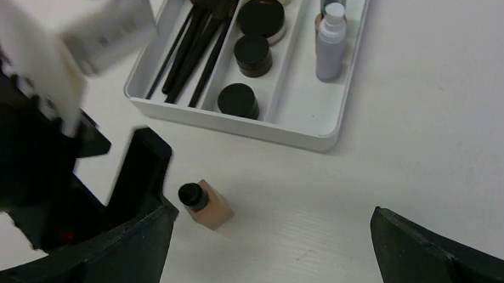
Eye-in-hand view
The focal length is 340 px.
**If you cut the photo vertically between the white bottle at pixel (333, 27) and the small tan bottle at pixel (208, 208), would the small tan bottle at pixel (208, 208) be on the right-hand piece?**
no

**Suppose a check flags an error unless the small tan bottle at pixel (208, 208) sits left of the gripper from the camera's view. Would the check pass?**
yes

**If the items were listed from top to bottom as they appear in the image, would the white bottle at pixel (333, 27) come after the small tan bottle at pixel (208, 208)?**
no

